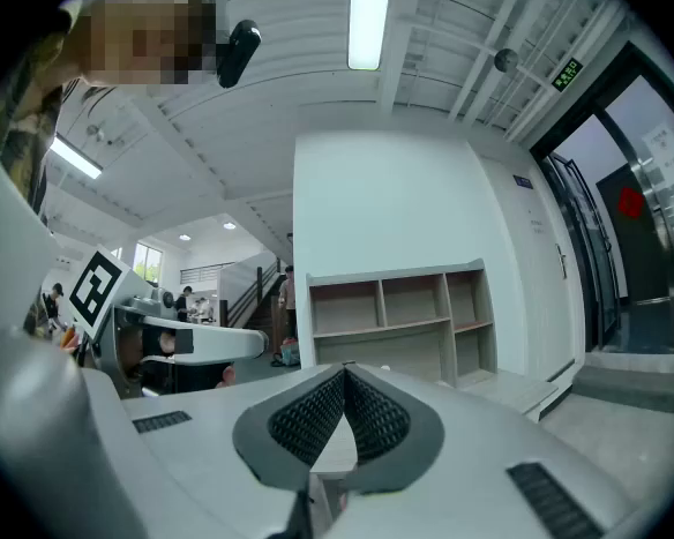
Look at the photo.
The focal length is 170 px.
Roughly how far is the surface at (454, 219) from the surface at (284, 167) in the actual scene? Answer: 1.85 meters
Find the distance between the surface at (437, 218) and the camera. Answer: 0.91 meters
the depth at the surface at (199, 180)? Answer: 1.70 meters
Which is more close to camera, the surface at (442, 286) or the surface at (229, 244)? Answer: the surface at (442, 286)
